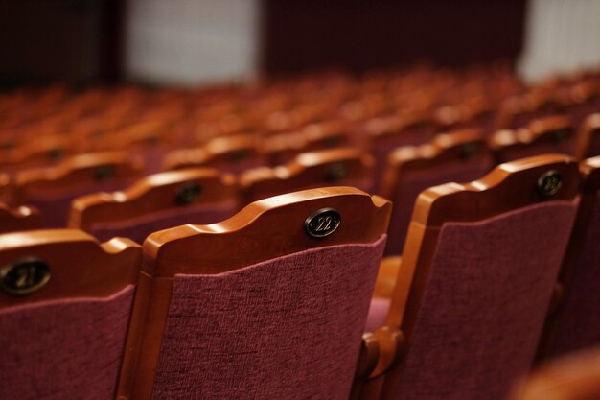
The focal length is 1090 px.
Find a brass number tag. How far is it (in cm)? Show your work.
Position in the image: (322, 223)
Edges: (306, 230), (339, 215)
Apparent size = √((339 - 306)² + (230 - 215)²) = 36 px
True size ≈ 6.8 cm
Distance = focal length · true size / apparent size = 1090 · 6.8 / 36 = 205.9 cm
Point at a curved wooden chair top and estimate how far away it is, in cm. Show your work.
Position in the image: (270, 224)
Edges: (148, 255), (389, 203)
Apparent size = √((389 - 148)² + (255 - 203)²) = 247 px
True size ≈ 44.7 cm
Distance = focal length · true size / apparent size = 1090 · 44.7 / 247 = 197.3 cm
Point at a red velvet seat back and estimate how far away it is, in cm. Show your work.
Position in the image: (75, 182)
Edges: (17, 200), (140, 160)
Apparent size = √((140 - 17)² + (200 - 160)²) = 129 px
True size ≈ 37.2 cm
Distance = focal length · true size / apparent size = 1090 · 37.2 / 129 = 314.3 cm
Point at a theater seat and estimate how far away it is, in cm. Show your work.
Position in the image: (157, 204)
Edges: (69, 222), (236, 189)
Apparent size = √((236 - 69)² + (222 - 189)²) = 170 px
True size ≈ 39.9 cm
Distance = focal length · true size / apparent size = 1090 · 39.9 / 170 = 255.8 cm
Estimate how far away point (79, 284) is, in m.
1.82
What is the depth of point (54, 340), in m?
1.81
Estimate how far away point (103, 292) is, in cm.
185.7
